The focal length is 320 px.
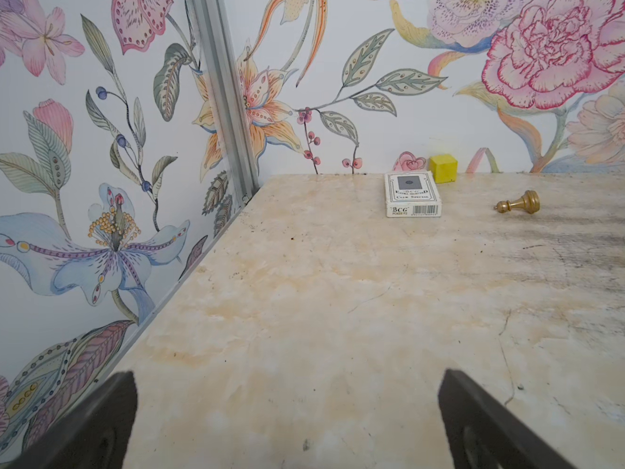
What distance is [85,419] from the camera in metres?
0.07

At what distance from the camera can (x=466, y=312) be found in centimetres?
27.9

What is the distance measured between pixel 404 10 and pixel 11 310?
512 mm

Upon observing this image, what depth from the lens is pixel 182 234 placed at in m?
0.44

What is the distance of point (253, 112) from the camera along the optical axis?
1.720 ft

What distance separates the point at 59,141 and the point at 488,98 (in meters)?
0.50

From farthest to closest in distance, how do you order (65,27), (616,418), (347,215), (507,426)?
(347,215) > (65,27) > (616,418) > (507,426)

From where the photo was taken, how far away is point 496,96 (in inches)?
16.79

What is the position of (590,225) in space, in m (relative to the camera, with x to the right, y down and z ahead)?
(0.293, -0.010, 0.358)

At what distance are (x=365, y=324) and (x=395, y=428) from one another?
80mm

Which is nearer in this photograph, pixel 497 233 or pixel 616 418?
pixel 616 418

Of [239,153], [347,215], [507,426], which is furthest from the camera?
[239,153]

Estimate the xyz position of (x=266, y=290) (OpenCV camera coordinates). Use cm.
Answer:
(-4.9, 5.2, 32.5)

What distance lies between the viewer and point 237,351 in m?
0.27

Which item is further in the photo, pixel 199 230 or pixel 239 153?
pixel 239 153

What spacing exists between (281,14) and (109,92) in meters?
0.27

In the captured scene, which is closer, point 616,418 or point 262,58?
point 616,418

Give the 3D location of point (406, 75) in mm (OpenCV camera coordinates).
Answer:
(129, -209, 439)

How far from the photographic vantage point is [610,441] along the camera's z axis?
0.650ft

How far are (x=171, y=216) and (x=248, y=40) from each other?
279 millimetres

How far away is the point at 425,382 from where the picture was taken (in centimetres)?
23.4

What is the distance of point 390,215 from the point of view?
0.41 meters

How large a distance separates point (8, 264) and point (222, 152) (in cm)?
33.3
